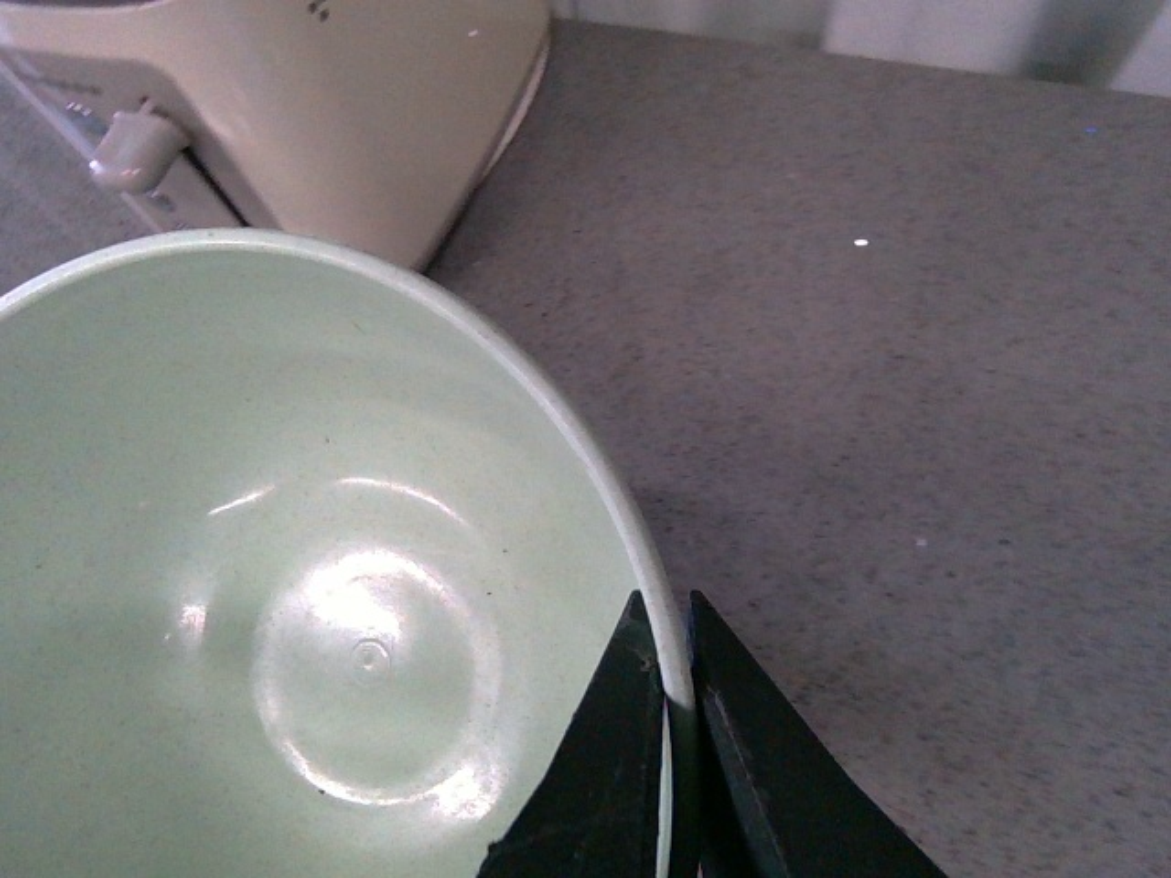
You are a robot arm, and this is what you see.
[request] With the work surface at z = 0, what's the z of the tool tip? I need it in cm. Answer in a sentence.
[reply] The fingertips are 17.1 cm off the work surface.
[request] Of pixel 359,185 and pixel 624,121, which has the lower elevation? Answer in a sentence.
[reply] The one that's lower is pixel 624,121.
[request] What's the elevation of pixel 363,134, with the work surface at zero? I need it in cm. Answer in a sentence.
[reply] Pixel 363,134 is 9.2 cm above the work surface.
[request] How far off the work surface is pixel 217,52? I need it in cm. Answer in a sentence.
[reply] Measured up from the work surface, pixel 217,52 is at 14.9 cm.
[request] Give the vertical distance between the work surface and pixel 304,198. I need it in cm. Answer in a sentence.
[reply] Pixel 304,198 is 9.3 cm above the work surface.
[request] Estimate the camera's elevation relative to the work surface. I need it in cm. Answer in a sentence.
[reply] The camera is 27.1 cm above the work surface.
